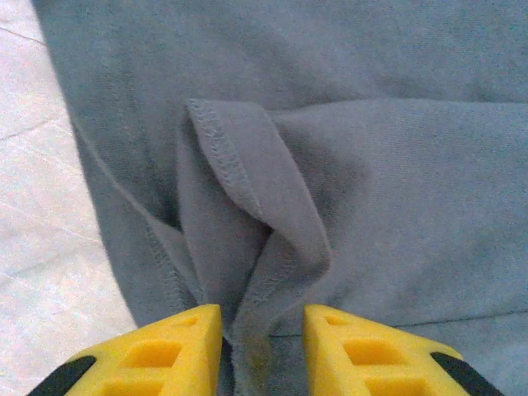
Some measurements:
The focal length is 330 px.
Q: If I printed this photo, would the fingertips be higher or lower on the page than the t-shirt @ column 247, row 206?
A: lower
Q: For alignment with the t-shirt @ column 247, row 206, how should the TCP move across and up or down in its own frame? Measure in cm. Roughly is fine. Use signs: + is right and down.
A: (+0, -3)
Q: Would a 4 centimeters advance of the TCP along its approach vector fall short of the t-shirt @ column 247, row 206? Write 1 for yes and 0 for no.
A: 0
